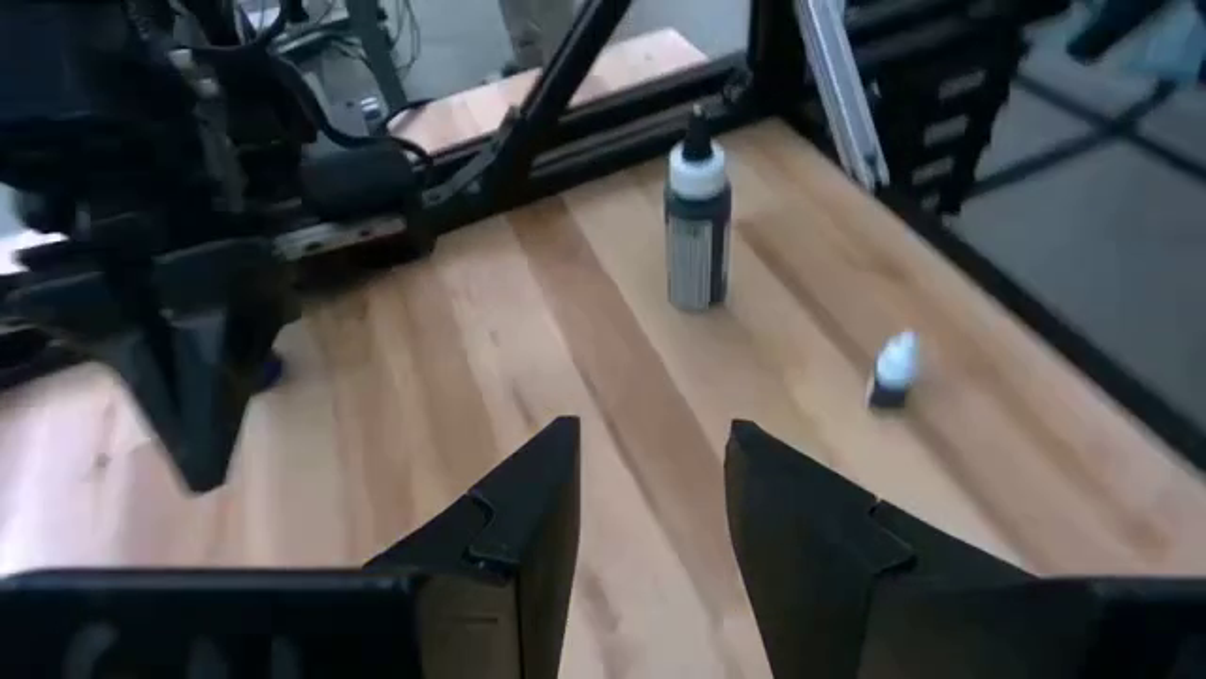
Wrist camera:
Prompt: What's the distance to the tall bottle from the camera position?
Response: That's 30.9cm.

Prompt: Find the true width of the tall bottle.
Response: My estimate is 3.4cm.

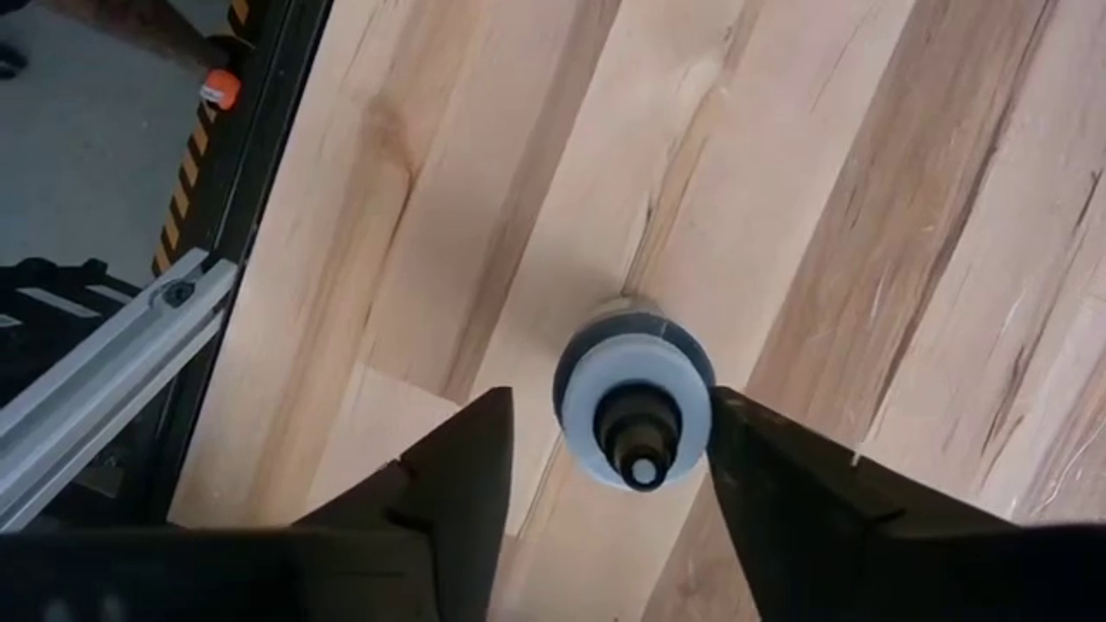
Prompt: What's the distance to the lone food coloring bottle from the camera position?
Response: That's 9.7cm.

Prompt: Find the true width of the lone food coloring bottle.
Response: My estimate is 3.6cm.

